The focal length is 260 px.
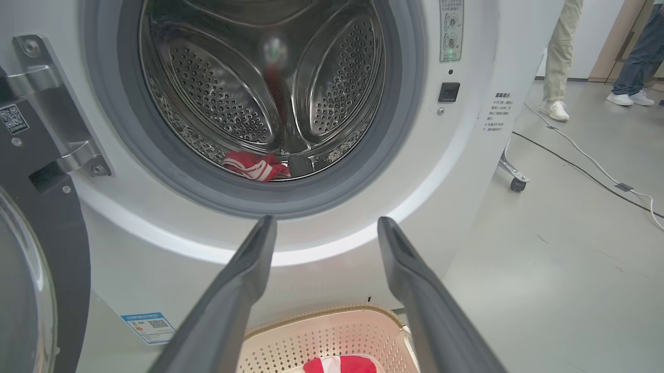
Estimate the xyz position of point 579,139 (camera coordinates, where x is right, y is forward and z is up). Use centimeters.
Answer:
(125.9, 123.0, 20.5)

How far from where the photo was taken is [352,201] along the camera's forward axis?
343mm

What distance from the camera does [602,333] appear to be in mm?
486

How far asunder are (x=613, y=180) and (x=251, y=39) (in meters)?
1.360

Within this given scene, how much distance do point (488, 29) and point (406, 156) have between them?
5.85 inches

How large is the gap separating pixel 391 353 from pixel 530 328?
33.7cm

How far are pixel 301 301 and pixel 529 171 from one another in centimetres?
101.0

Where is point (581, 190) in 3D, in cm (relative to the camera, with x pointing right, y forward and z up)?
(90.2, 87.4, -3.9)

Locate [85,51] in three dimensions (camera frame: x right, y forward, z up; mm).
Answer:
(-200, 197, 105)

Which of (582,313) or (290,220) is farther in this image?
(582,313)

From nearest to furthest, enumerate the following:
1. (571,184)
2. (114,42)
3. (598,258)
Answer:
(114,42), (598,258), (571,184)

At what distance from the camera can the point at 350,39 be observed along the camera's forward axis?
473 mm

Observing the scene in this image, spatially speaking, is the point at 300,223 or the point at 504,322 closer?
the point at 300,223

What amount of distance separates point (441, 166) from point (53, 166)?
1.287ft

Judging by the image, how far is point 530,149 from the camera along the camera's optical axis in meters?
1.097

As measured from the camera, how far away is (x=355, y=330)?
41.3 centimetres

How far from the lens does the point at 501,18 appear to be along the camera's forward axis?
0.219 m

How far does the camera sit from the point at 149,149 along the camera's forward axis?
0.255 meters

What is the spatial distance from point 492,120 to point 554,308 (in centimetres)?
53.4

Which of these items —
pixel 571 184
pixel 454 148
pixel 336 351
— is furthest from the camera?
pixel 571 184

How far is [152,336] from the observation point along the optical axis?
434mm

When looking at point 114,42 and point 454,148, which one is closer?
point 114,42

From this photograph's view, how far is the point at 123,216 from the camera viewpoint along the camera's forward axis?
0.285 metres
